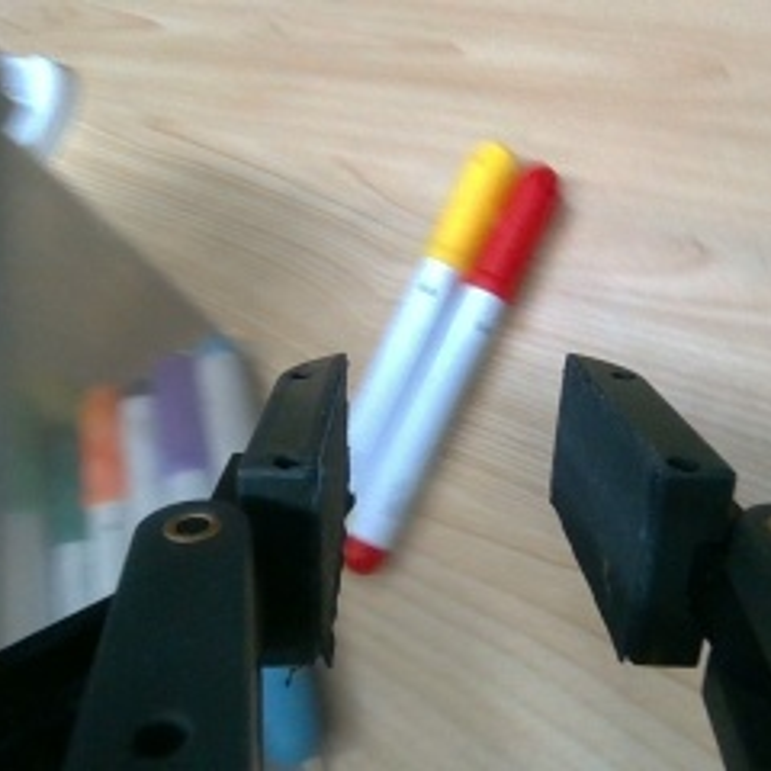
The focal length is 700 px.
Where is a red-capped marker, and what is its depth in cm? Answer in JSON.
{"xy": [387, 489], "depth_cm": 20.0}
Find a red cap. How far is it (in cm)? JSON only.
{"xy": [502, 265], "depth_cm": 21.1}
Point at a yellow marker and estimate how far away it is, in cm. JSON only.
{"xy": [486, 175], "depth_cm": 22.3}
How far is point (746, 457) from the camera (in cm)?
17.9
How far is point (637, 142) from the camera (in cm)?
22.3
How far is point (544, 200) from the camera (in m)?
0.217
